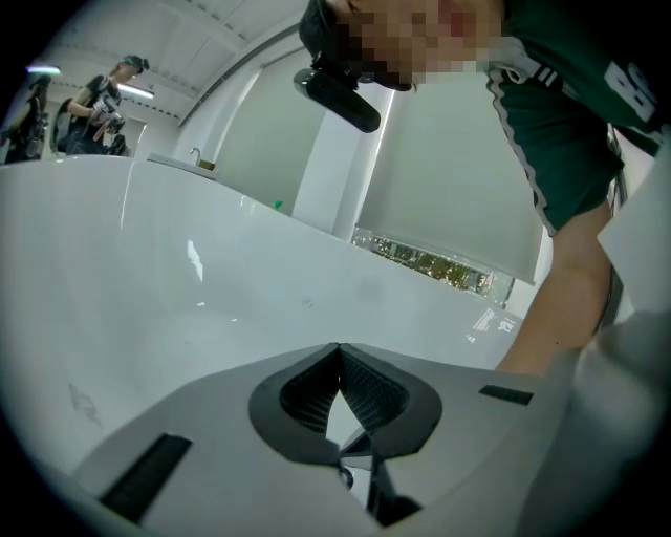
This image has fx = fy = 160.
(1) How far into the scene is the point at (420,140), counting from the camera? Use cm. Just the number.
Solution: 51.1
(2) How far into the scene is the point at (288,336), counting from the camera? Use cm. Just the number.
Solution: 46.9
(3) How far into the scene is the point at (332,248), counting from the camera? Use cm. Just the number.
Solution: 44.5
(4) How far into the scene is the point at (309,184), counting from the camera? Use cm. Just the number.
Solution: 55.2
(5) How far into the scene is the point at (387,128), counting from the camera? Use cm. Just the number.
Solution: 56.5
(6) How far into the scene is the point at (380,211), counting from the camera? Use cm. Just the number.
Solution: 61.4
